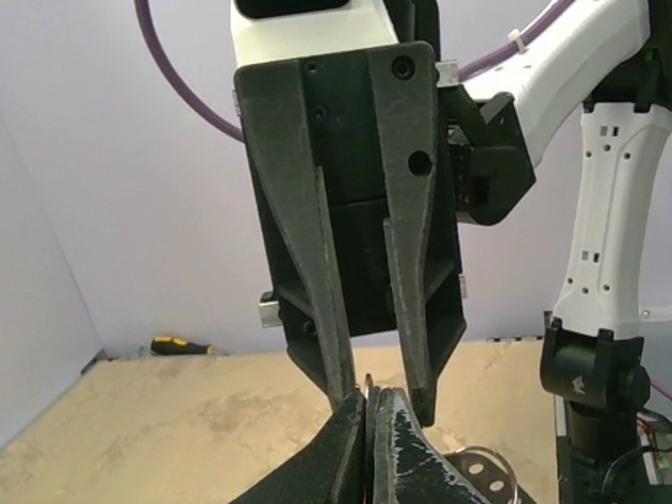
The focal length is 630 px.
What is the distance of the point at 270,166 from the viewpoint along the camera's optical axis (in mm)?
198

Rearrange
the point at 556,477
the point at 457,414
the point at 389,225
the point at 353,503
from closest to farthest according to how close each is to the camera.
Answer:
the point at 353,503 < the point at 389,225 < the point at 556,477 < the point at 457,414

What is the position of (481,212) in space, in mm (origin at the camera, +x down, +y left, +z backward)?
(-21, -77, -326)

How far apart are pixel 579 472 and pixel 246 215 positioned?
57.7 centimetres

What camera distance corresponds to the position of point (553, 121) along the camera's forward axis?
0.394 metres

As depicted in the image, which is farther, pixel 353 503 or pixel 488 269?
pixel 488 269

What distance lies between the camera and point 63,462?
0.793 m

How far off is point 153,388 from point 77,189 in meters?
0.320

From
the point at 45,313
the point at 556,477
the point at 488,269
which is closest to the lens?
the point at 556,477

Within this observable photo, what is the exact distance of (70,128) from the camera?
0.948 meters

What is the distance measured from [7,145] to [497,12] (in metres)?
0.710

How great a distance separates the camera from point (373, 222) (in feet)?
0.692

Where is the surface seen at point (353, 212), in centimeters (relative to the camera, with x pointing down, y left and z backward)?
(-1.3, -0.6, -21.1)

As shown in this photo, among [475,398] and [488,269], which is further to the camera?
[488,269]

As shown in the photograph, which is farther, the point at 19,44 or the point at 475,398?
the point at 19,44

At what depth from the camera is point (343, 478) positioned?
90 mm

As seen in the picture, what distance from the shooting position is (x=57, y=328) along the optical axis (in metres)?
1.012

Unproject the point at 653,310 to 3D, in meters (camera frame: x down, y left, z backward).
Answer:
(0.077, -0.430, -0.795)

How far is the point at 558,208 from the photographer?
31.15 inches

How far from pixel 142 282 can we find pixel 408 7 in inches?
32.39

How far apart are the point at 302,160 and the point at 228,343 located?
86.7 centimetres

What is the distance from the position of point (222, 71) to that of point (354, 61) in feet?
2.229

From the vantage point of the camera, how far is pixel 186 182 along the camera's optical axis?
93.0 centimetres
